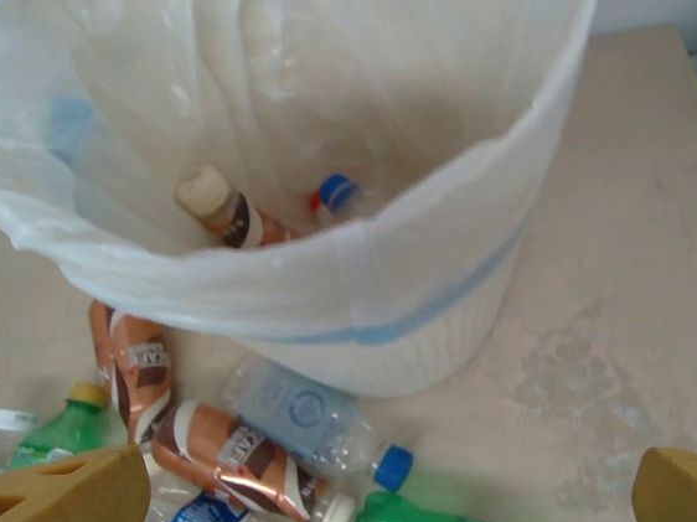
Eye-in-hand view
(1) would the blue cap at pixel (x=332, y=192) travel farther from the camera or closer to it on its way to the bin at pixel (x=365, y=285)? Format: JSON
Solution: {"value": "closer"}
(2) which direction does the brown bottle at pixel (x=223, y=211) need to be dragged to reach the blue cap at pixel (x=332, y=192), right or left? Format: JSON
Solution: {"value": "right"}
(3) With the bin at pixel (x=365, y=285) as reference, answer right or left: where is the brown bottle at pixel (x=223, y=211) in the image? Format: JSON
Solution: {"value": "left"}
